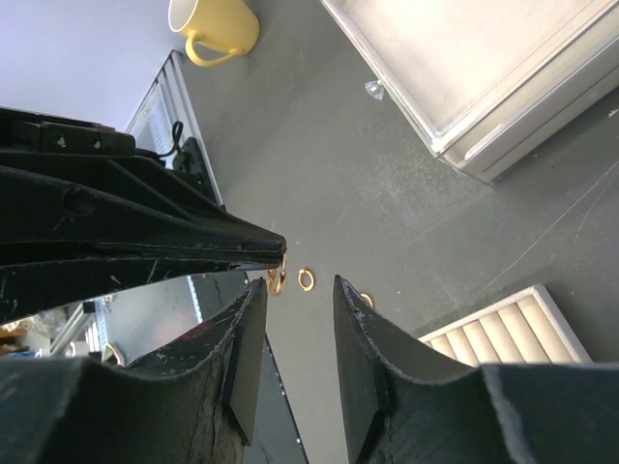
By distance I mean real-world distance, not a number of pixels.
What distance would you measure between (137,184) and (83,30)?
65.2 cm

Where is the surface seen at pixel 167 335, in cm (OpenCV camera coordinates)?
(-23.7, 16.8, 63.1)

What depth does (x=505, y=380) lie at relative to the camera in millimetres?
33

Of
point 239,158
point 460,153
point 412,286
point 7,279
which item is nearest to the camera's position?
point 7,279

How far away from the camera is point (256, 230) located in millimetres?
160

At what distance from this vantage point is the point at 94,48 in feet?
2.152

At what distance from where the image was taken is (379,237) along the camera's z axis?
37.7 centimetres

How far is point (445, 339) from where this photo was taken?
0.308 m

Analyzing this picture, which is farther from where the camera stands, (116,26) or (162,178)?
(116,26)

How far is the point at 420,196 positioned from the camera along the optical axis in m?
0.350

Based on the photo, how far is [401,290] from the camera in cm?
35.6

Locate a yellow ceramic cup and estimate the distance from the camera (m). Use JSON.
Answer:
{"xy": [219, 26], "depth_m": 0.490}

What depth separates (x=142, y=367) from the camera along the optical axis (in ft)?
0.218

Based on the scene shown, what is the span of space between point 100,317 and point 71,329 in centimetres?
12.3

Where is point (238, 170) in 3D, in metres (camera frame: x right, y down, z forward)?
(-0.102, -0.093, 0.544)

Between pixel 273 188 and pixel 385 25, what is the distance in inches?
9.09

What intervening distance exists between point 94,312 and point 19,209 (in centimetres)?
87.1

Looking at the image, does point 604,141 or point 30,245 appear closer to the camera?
point 30,245
